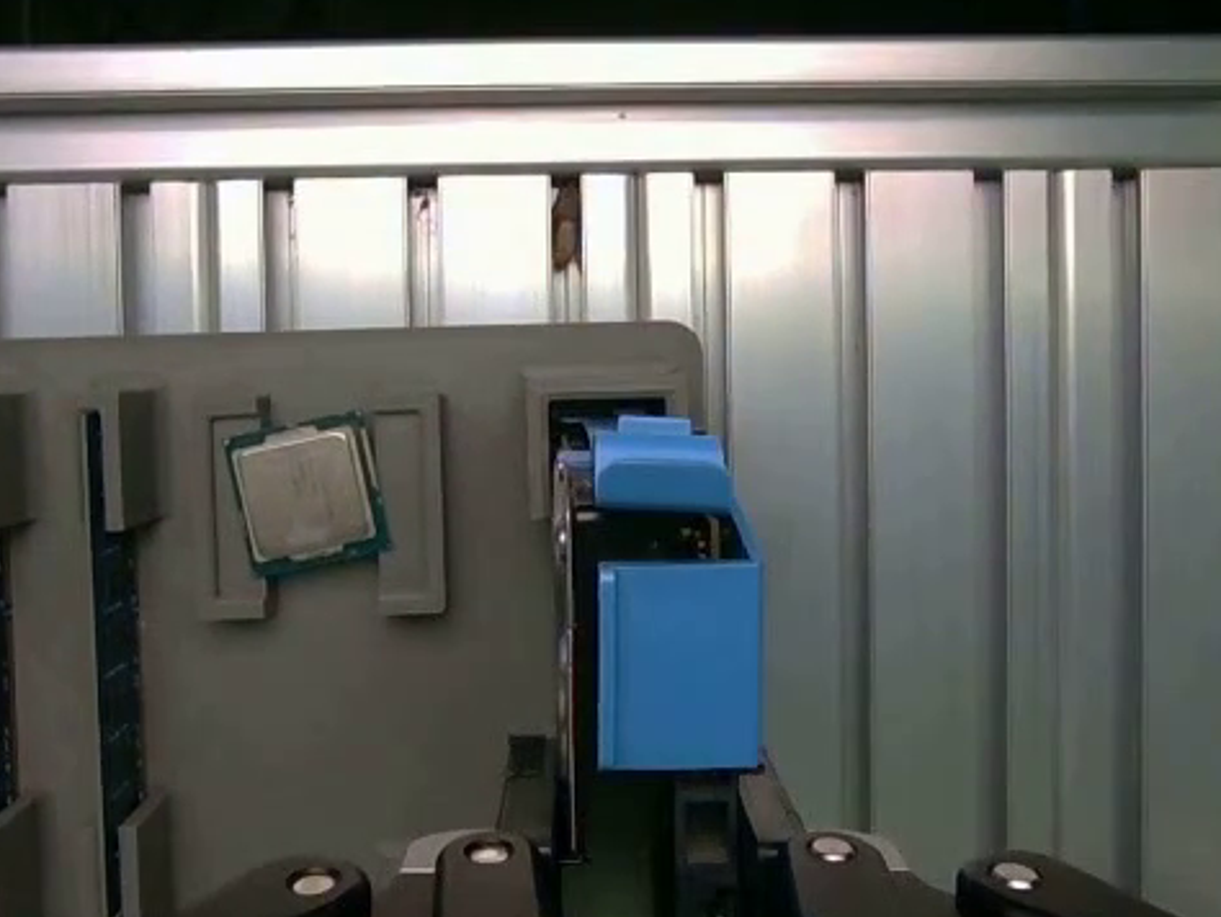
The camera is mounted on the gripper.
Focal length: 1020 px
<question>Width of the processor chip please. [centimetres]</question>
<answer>3.5 cm.</answer>
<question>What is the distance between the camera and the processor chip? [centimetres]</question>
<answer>26.2 cm.</answer>
